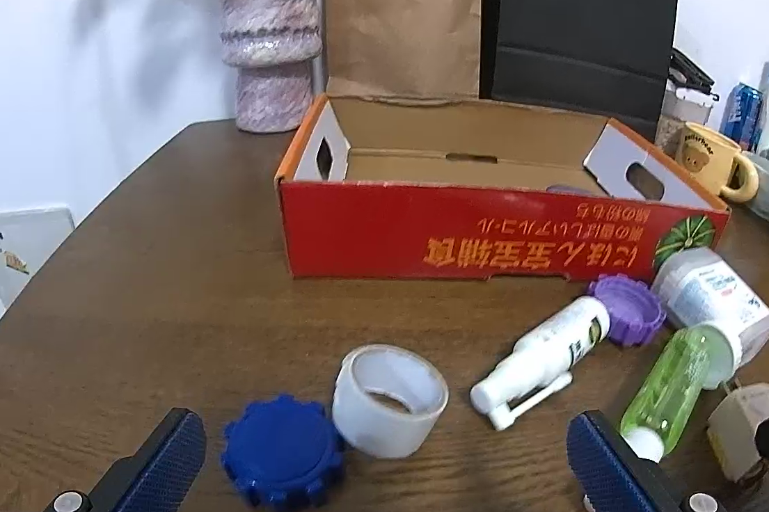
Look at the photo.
What's the actual width across the tape roll?
43 mm.
